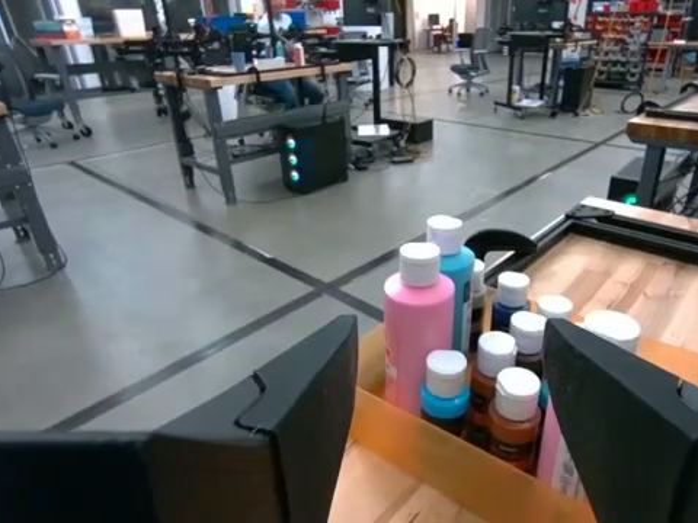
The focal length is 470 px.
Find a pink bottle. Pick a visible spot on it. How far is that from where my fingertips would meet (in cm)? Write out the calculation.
Where the fingertips would meet: pixel (455, 347), depth ≈ 11.0 cm
Pink bottle: pixel (419, 288), depth ≈ 31.6 cm
Ahead = object depth - fingertip depth = 31.6 - 11.0 = 20.6 cm
Right of the fingertips ≈ -0.5 cm
Down from the fingertips ≈ -0.4 cm
Total distance = sqrt(ahead^2 + right^2 + down^2) = sqrt(20.6^2 + (-0.5)^2 + (-0.4)^2) = 20.6 cm
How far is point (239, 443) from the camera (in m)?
0.05
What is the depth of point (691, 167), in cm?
214.3
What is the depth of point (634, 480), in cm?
7.0
